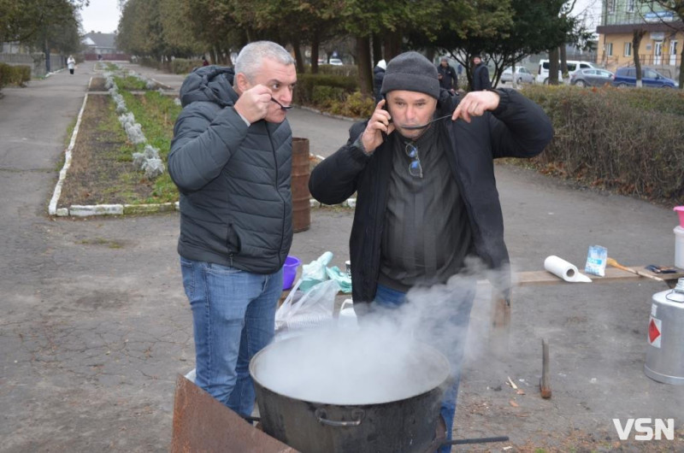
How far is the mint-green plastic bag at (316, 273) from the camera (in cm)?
498.0
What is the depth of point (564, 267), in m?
4.54
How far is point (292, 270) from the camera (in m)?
4.76
